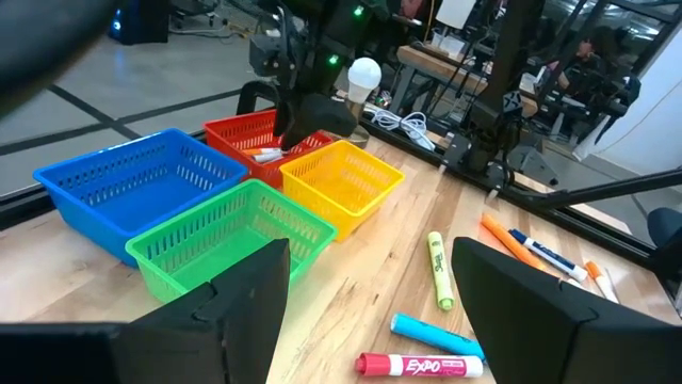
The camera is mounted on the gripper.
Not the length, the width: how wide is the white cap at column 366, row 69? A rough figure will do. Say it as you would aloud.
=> Fifty-four millimetres
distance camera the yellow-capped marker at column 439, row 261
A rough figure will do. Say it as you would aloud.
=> Four hundred twenty-five millimetres
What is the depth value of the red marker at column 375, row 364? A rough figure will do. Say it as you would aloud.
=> Two hundred eighty-six millimetres
